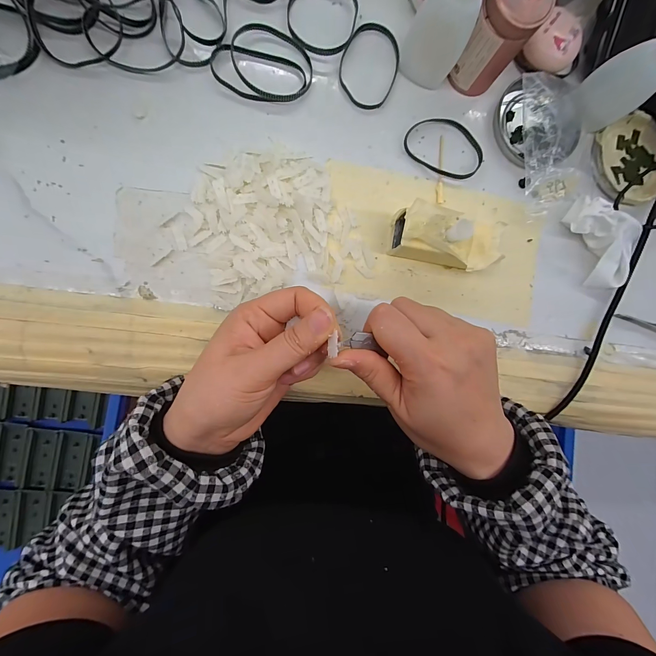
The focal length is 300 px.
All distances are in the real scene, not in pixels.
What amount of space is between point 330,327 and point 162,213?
6.70 inches

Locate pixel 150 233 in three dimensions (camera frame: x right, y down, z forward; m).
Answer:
(-0.138, -0.074, 0.236)

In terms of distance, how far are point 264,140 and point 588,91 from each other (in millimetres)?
282

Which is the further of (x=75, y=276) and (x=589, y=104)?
(x=589, y=104)

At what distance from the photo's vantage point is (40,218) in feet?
0.74

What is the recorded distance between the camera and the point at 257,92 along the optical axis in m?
0.24

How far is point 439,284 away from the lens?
0.880ft

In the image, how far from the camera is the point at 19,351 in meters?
0.22

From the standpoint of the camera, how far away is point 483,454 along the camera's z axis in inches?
7.22

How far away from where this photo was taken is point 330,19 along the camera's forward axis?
9.75 inches

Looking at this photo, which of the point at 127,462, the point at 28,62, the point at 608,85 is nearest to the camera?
the point at 127,462

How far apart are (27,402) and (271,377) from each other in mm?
556

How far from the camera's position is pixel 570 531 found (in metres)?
0.23

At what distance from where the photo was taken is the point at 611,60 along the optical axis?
246 millimetres

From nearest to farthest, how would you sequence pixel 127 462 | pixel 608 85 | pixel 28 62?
1. pixel 127 462
2. pixel 28 62
3. pixel 608 85

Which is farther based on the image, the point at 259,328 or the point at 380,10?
the point at 380,10

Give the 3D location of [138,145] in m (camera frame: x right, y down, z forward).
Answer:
(-0.146, -0.141, 0.233)

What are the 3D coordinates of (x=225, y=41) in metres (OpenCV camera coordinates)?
(-0.079, -0.222, 0.235)

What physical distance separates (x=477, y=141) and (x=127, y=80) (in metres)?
0.29

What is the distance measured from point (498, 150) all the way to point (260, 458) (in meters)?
0.33

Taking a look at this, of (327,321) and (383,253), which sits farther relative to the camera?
(383,253)

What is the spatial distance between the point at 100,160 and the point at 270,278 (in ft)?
0.51

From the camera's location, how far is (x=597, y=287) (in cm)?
28.2
